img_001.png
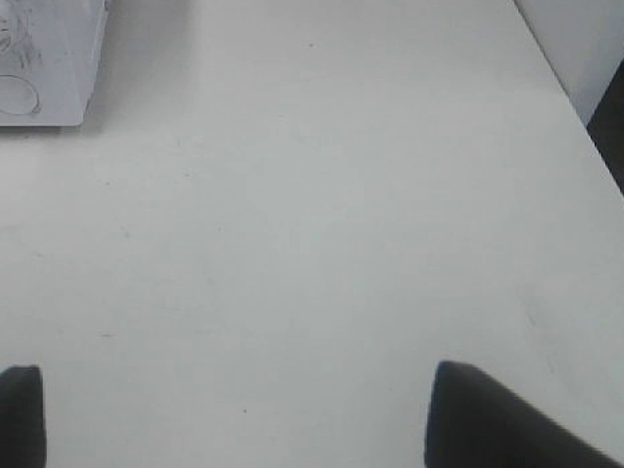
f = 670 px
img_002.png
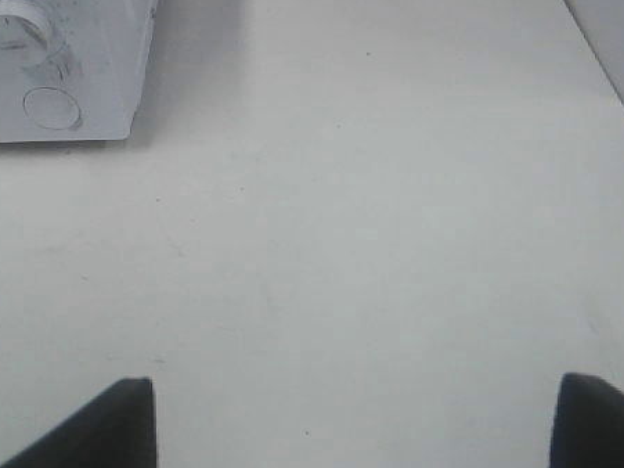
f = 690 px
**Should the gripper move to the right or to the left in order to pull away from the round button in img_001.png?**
right

